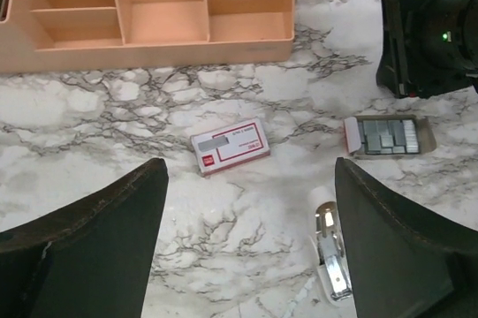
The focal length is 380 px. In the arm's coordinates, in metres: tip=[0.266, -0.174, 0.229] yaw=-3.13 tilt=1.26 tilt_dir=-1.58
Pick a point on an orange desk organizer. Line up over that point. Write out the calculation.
Orange desk organizer: at (112, 10)
Going straight down, the gripper lands at: (245, 228)
Offset right in the picture ≈ -0.126 m
Offset up in the picture ≈ 0.189 m
Picture right, in the arm's axes = (cos(yaw), sin(yaw)) = (cos(-3.13), sin(-3.13)) = (-1.000, -0.012)
Picture up, in the arm's axes = (-sin(yaw), cos(yaw)) = (0.012, -1.000)
Move = offset right × picture right + offset up × picture up = -0.126 × (-1.000, -0.012) + 0.189 × (0.012, -1.000) = (0.128, -0.187) m
Target = tip + move = (0.266, -0.174) + (0.128, -0.187) = (0.394, -0.361) m
Length of the move = √(0.128² + (-0.187)²) = 0.227 m
Already lined up (within 0.02 m)? 0.227 ≥ 0.02, so no
